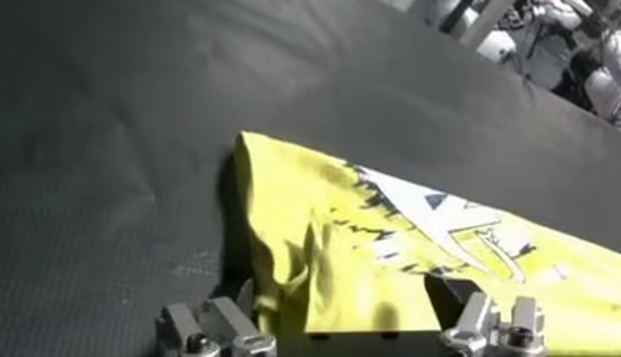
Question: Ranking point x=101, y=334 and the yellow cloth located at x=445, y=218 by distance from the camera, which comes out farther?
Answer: the yellow cloth located at x=445, y=218

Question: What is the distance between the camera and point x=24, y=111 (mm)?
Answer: 228 millimeters

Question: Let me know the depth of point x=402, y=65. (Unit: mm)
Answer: 475 millimeters

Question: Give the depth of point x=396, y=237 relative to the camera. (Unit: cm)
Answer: 28.3 centimeters

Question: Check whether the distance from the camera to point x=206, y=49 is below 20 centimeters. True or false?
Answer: false

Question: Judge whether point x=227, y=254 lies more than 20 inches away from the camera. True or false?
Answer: false

